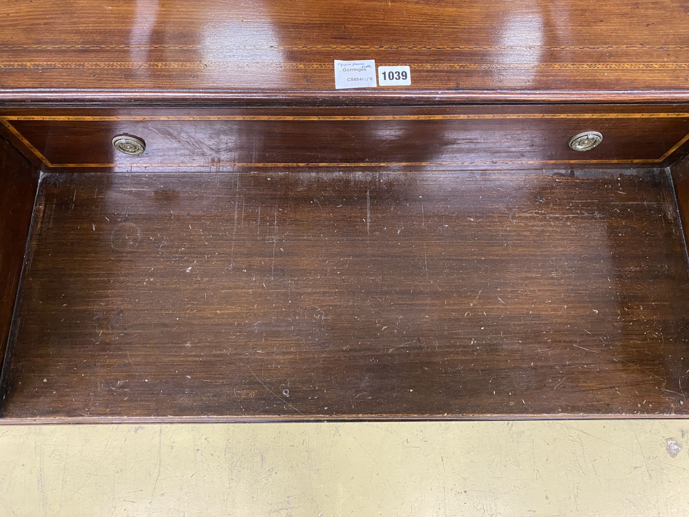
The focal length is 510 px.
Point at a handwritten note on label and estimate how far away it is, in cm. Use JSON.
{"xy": [355, 74], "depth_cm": 79.7}
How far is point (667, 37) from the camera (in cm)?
82.2
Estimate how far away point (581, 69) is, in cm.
80.6
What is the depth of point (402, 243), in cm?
97.4
